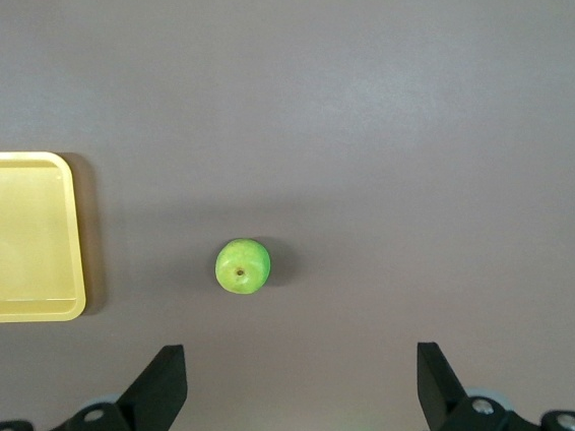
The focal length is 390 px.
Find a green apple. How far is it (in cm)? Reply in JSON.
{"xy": [242, 267], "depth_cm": 56.6}
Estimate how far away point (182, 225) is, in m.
0.622
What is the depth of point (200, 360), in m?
0.660
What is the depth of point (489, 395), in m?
0.679
